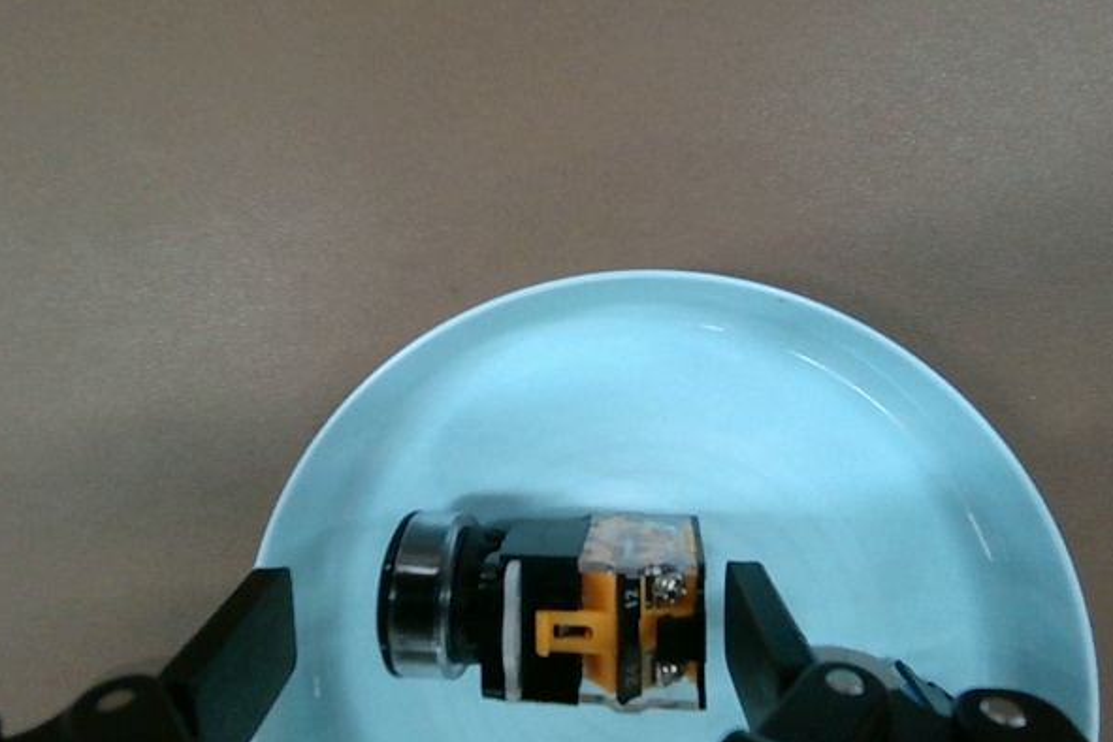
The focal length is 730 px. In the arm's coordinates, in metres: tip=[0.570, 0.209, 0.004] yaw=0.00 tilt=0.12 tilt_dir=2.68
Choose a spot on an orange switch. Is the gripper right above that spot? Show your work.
Orange switch: pixel (554, 618)
Going straight down, the gripper lands at: (513, 579)
Gap right in the picture ≈ 0.012 m
Gap up in the picture ≈ 0.001 m
Picture right, in the arm's axes = (cos(yaw), sin(yaw)) = (cos(0.00), sin(0.00)) = (1.000, 0.000)
Picture up, in the arm's axes = (-sin(yaw), cos(yaw)) = (0.000, 1.000)
Move = gap right × picture right + gap up × picture up = 0.012 × (1.000, 0.000) + 0.001 × (0.000, 1.000) = (0.012, 0.001) m
Goal = tip + move = (0.570, 0.209) + (0.012, 0.001) = (0.582, 0.210) m
Distance to move = √(0.012² + 0.001²) = 0.012 m
Lined up (within 0.02 m)? 0.012 < 0.02, so yes
